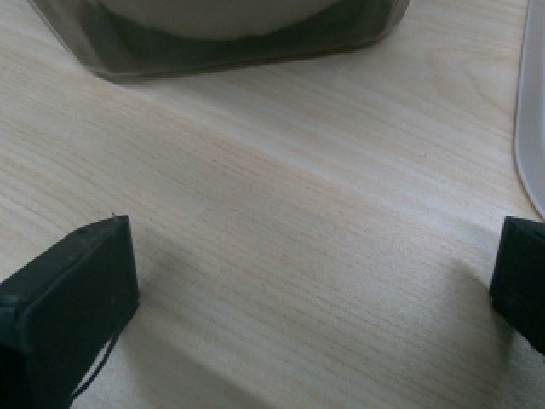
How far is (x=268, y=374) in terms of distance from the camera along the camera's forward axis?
89 millimetres

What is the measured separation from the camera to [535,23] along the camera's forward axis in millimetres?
137

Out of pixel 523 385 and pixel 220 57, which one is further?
pixel 220 57

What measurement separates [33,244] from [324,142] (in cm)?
9.1

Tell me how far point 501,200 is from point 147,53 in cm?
11.8

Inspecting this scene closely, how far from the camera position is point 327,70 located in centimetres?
13.3

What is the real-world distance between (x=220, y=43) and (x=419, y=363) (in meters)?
0.11

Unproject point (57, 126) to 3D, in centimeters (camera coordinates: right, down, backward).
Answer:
(-7.1, -2.6, -12.4)

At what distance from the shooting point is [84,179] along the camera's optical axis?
114mm

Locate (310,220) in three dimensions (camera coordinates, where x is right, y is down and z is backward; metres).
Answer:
(0.011, 0.005, -0.106)

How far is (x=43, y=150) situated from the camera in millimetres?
120

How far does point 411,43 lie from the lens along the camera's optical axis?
13.9 centimetres

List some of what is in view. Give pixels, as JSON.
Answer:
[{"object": "clear plastic bin", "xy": [218, 51]}]

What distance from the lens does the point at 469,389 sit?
0.09 metres

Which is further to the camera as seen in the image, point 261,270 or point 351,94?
point 351,94

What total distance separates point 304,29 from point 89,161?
0.266 feet

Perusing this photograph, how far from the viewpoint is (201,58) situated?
0.409 feet

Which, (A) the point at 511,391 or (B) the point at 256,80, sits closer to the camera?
(A) the point at 511,391
